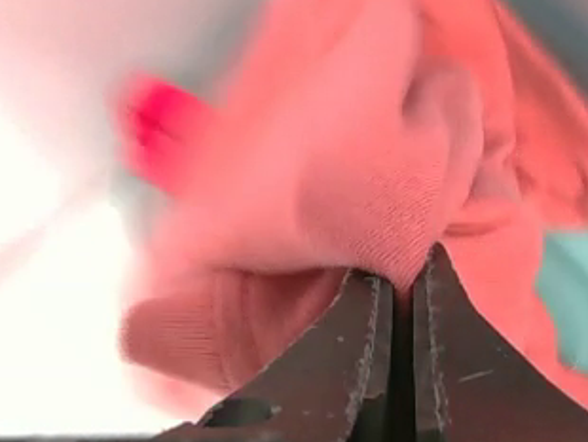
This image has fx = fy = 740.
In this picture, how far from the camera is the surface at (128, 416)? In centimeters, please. I'd say 50.7 centimeters.
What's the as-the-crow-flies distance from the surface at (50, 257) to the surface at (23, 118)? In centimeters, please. 12.5 centimeters or so.
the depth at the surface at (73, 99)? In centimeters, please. That's 42.5 centimeters.
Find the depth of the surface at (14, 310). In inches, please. About 20.8 inches from the camera.
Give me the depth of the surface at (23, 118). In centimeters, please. About 41.3 centimeters from the camera.
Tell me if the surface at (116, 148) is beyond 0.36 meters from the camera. Yes
